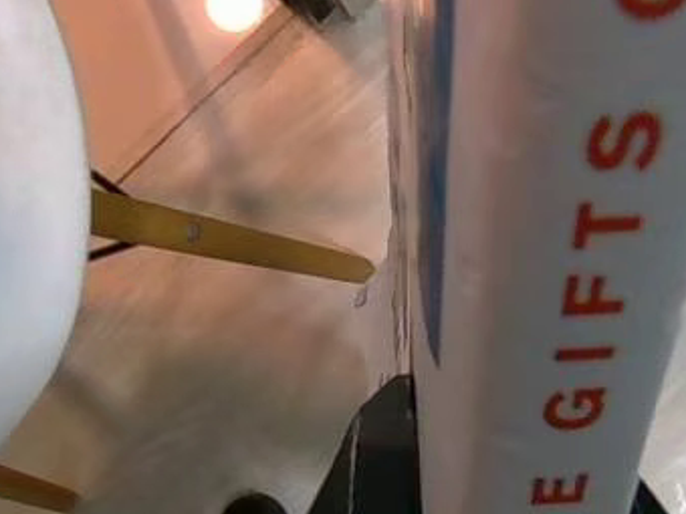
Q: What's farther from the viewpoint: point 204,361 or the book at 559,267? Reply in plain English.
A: I think point 204,361.
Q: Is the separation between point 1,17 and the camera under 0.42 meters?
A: yes
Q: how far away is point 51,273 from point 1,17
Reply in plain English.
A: Around 0.088 meters.
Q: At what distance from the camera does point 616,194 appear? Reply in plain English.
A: I'd say 0.044 meters.
